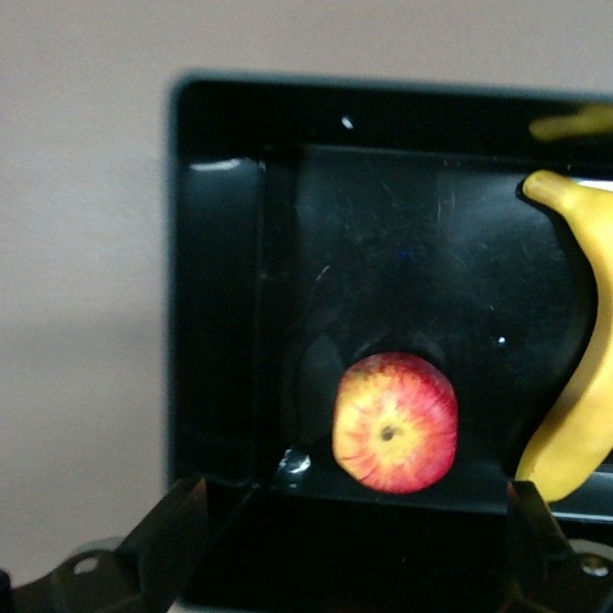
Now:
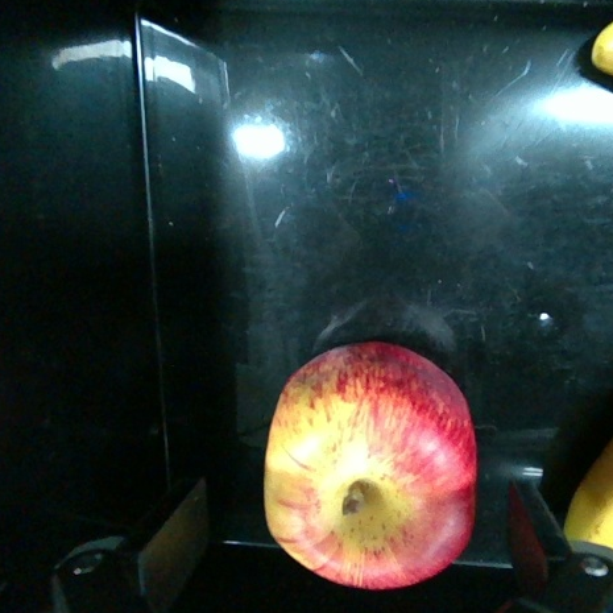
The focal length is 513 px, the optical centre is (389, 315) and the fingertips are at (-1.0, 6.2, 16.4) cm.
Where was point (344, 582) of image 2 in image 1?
[379, 487]
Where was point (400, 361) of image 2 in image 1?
[413, 360]
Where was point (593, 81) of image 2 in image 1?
[524, 203]
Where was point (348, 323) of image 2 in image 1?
[377, 342]
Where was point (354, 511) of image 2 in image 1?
[388, 440]
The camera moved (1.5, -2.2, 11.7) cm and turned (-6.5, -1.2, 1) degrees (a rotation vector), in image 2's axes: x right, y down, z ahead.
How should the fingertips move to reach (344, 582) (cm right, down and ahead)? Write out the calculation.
Match in image 1: (379, 487)
Lens distortion: small
With the camera's turn undone = (379, 487) rotated by (6.5, 1.2, -1) degrees = (392, 424)
Parallax in y = 424 - 582 = -158 px
Pixels from centre = 424 - 315 = 109 px
Depth = (focal length · move down - pixels from centre · move ahead) / parallax = (513 · (-2.2) - 109 · 11.7) / (-158) = (-1128.6 - 1275.3) / (-158) = -2403.9 / (-158) = 15.2 cm
Right of the camera = (x - centre x) · depth / focal length = (344 - 389) · 15.2 / 513 = -1.3 cm
Down from the camera = (y - centre y) · depth / focal length = (582 - 315) · 15.2 / 513 = 7.9 cm
Offset = (right, down, depth) - fingertips = (-1.3, 7.9, 15.2) - (-1.0, 6.2, 16.4) = (-0.3, 1.7, -1.2) cm
If I closed now, would that point be between the fingertips? maybe
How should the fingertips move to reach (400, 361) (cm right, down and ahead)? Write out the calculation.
Match in image 1: (413, 360)
Lens distortion: small
With the camera's turn undone = (413, 360) rotated by (6.5, 1.2, -1) degrees = (424, 301)
Parallax in y = 301 - 361 = -60 px
Pixels from centre = 301 - 315 = -14 px
Depth = (focal length · move down - pixels from centre · move ahead) / parallax = (513 · (-2.2) - (-14) · 11.7) / (-60) = (-1128.6 - (-163.8)) / (-60) = -964.8 / (-60) = 16.1 cm
Right of the camera = (x - centre x) · depth / focal length = (400 - 389) · 16.1 / 513 = 0.3 cm
Down from the camera = (y - centre y) · depth / focal length = (361 - 315) · 16.1 / 513 = 1.4 cm
Offset = (right, down, depth) - fingertips = (0.3, 1.4, 16.1) - (-1.0, 6.2, 16.4) = (1.3, -4.8, -0.3) cm
If I closed now, would that point be between the fingertips? no
